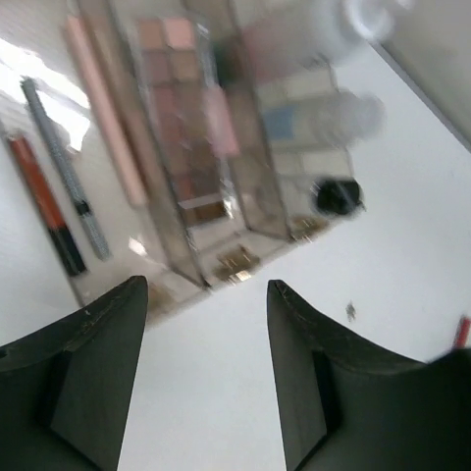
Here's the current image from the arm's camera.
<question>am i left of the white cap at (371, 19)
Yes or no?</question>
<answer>yes</answer>
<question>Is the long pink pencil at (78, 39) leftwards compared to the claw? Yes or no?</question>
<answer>yes</answer>
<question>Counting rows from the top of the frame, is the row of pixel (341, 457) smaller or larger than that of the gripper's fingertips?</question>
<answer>The row number is larger for pixel (341, 457).</answer>
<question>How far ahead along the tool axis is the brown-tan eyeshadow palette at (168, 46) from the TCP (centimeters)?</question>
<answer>Around 17.1 cm forward.</answer>
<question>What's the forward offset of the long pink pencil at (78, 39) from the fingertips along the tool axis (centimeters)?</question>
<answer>17.6 cm.</answer>
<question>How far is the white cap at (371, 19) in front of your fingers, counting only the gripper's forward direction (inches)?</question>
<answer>About 5.0 in.</answer>
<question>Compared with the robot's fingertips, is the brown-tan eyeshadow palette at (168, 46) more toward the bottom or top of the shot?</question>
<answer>The brown-tan eyeshadow palette at (168, 46) is nearer the top of the shot than the robot's fingertips.</answer>
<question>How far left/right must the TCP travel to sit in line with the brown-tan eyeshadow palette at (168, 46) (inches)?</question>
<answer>Probably 1.1 in to the left.</answer>
